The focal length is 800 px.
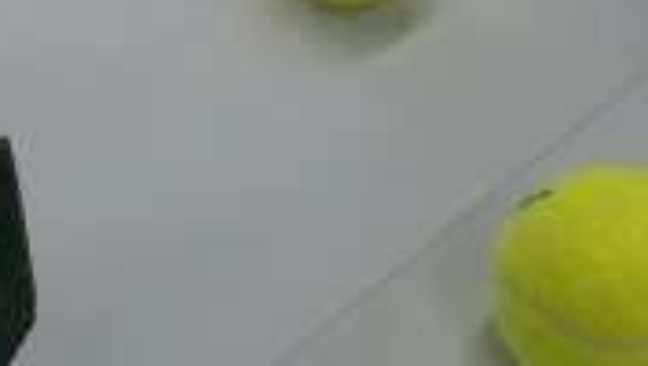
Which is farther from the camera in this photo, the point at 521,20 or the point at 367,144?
the point at 521,20

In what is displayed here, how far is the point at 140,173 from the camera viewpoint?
0.912 feet

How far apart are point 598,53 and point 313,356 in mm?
194

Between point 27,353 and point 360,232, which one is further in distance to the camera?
point 360,232

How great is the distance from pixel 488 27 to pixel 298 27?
8.2 centimetres

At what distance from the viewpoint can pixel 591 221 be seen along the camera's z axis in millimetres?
196

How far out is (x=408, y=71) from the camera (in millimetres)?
325

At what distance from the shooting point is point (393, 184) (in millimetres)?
283

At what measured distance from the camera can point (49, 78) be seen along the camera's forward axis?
1.019 ft

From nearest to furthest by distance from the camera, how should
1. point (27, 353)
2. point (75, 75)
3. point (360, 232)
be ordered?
1. point (27, 353)
2. point (360, 232)
3. point (75, 75)

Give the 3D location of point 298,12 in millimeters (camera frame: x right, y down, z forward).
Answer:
(-11, -72, 348)

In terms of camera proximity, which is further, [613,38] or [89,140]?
[613,38]

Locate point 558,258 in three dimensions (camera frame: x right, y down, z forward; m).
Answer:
(0.058, 0.019, 0.196)

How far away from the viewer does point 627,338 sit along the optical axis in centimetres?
18.8

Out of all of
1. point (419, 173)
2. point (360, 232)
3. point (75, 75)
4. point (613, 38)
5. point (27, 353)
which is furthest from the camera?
point (613, 38)

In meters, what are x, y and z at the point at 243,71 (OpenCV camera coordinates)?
(-0.032, -0.044, 0.319)

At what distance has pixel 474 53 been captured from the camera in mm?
337

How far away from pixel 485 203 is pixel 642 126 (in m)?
0.081

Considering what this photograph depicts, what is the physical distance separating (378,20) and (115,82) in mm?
115

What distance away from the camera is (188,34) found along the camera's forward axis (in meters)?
0.335

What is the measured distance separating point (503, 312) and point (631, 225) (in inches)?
1.63

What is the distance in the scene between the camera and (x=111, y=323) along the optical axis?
23.6 cm

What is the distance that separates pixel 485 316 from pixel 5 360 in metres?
0.181
